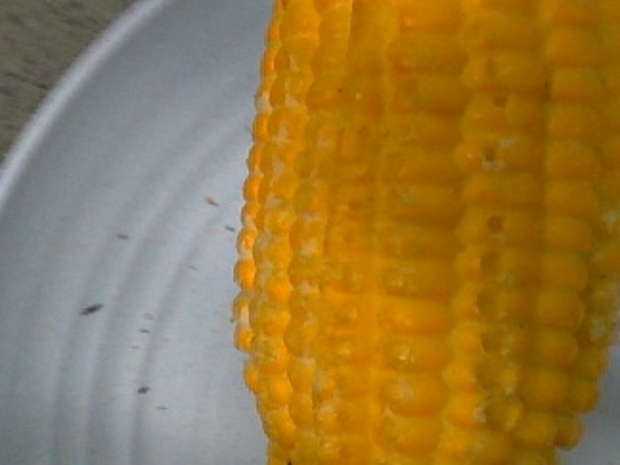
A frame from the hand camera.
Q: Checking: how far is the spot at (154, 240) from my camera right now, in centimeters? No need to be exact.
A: about 15 centimeters
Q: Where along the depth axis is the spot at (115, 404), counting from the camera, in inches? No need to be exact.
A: about 6 inches
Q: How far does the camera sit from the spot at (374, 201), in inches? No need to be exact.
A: about 3 inches
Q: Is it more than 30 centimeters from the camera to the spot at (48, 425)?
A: no
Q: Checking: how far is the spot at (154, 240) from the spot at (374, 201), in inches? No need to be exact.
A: about 3 inches
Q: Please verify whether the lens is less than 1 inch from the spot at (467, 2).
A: no
